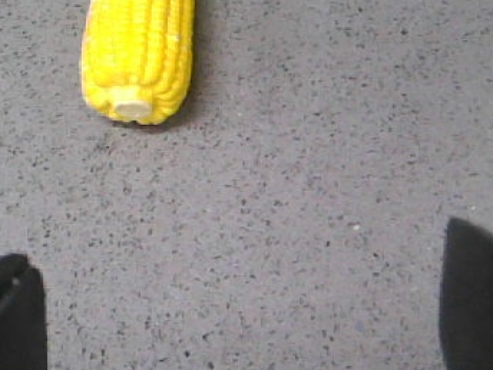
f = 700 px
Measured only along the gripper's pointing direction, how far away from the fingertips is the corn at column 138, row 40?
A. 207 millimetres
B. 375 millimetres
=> A
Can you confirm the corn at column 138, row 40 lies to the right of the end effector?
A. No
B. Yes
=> A
